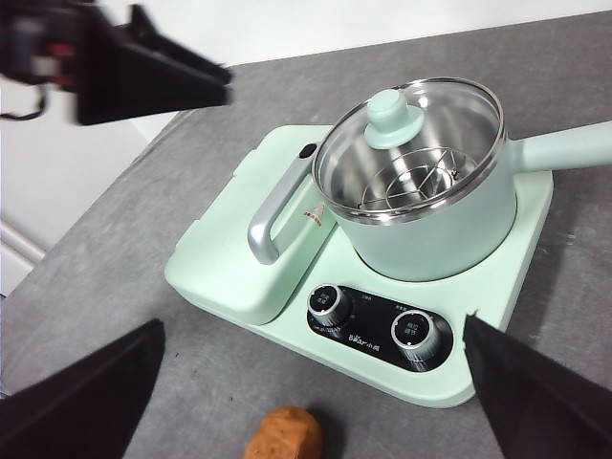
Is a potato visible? yes
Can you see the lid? yes
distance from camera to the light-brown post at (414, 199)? There isn't a light-brown post in this view.
